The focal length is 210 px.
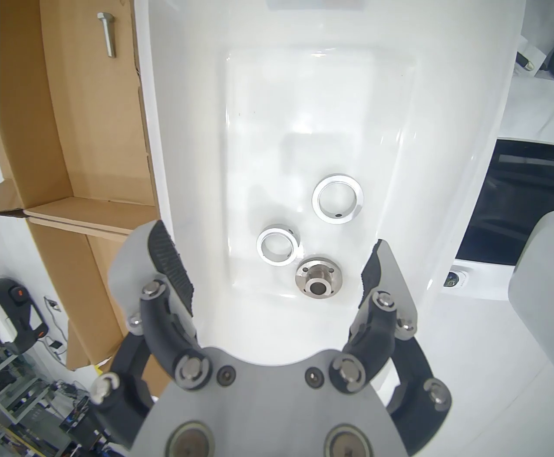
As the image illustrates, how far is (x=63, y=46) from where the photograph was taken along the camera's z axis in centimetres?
20.8

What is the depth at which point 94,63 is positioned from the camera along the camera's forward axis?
21.0cm

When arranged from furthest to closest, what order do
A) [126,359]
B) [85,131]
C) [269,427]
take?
[85,131]
[126,359]
[269,427]

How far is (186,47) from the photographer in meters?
0.187

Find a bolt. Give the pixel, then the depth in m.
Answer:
(107,34), 0.192 m

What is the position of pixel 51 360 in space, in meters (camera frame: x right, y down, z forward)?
(-2.686, 1.567, 2.106)

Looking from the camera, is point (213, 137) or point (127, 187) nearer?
point (213, 137)

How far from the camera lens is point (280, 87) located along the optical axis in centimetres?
19.0

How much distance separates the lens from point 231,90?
19.7cm

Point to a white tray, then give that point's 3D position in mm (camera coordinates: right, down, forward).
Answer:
(319, 107), at (39, -111, 192)

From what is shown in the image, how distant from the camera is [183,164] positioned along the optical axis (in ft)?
0.717

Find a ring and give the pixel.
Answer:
[278,246]

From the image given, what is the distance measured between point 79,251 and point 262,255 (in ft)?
0.998

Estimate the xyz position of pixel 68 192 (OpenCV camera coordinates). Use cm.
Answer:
(-30.7, -5.4, 28.0)

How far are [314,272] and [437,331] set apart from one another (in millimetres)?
1165

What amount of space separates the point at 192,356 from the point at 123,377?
0.030 meters

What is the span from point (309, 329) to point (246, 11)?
36.2 cm

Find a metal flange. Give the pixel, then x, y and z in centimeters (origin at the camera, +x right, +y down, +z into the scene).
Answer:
[319,282], at (5.0, 6.3, 24.2)

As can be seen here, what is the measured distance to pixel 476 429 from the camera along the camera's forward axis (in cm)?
127.2

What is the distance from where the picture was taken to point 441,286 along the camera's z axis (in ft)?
0.758

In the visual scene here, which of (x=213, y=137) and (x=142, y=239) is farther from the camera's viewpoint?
(x=213, y=137)
